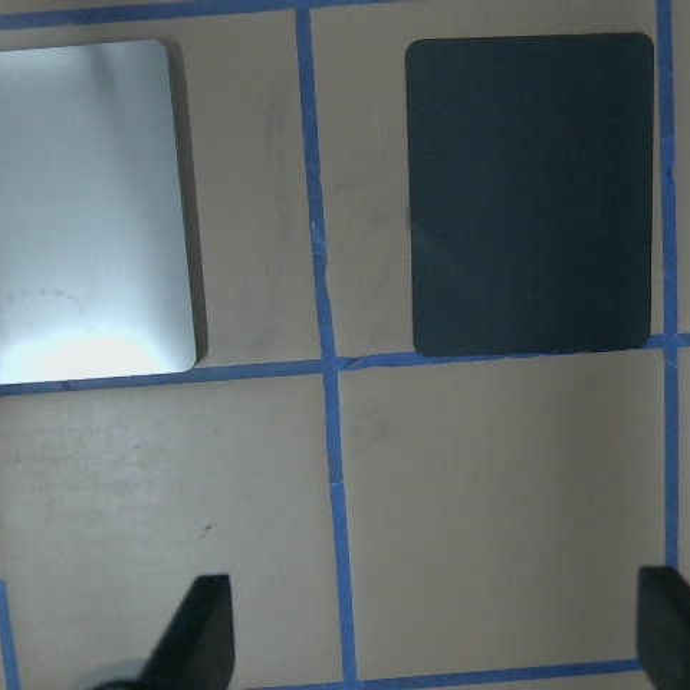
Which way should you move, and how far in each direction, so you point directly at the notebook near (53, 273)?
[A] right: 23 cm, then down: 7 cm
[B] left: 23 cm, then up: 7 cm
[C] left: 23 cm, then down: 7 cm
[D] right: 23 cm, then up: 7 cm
B
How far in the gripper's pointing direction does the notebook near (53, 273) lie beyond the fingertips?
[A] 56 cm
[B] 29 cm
B
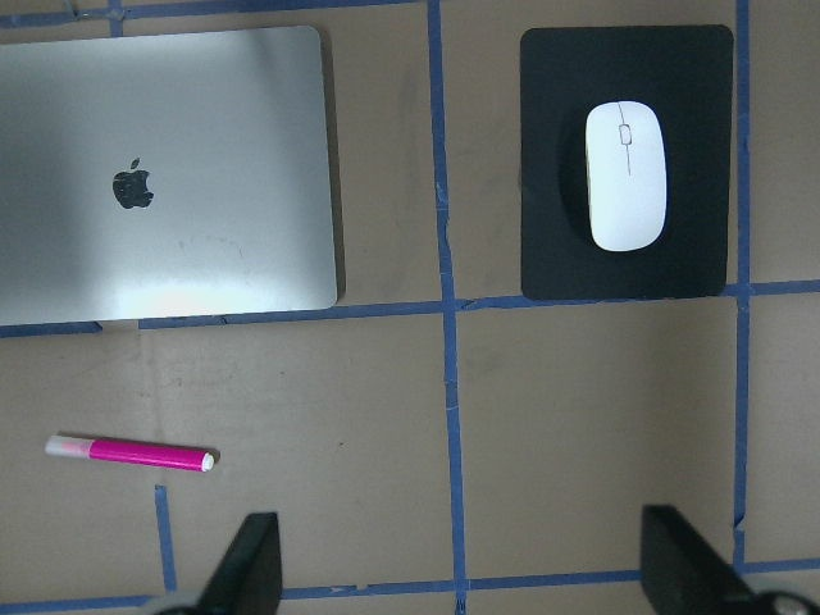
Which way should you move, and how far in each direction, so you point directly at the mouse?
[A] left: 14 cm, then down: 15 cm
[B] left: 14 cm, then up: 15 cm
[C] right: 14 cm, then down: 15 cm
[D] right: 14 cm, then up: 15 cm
D
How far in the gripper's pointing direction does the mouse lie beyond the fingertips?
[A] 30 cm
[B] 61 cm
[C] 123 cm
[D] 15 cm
A
